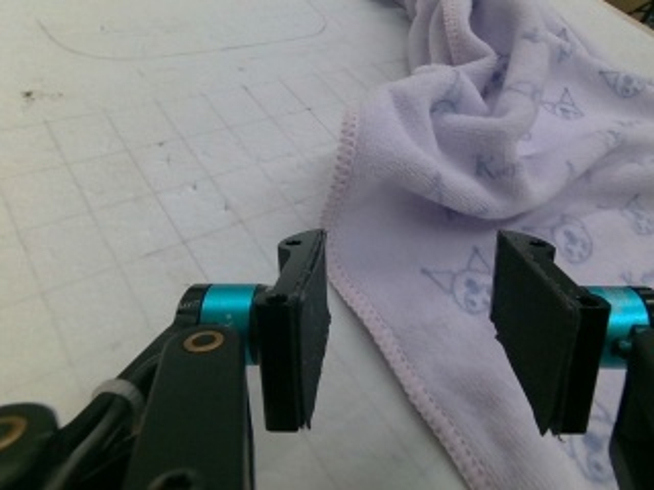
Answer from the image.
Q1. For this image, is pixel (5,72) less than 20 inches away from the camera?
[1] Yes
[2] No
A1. 1

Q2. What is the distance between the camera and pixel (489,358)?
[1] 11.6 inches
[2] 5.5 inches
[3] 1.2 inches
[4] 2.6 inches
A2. 2

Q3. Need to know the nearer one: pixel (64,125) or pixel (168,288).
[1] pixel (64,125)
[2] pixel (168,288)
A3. 2

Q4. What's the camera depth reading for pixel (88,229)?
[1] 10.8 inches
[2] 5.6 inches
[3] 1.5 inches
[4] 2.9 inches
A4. 2

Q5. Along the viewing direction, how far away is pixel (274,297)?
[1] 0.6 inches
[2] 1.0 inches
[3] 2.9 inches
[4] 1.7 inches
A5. 3

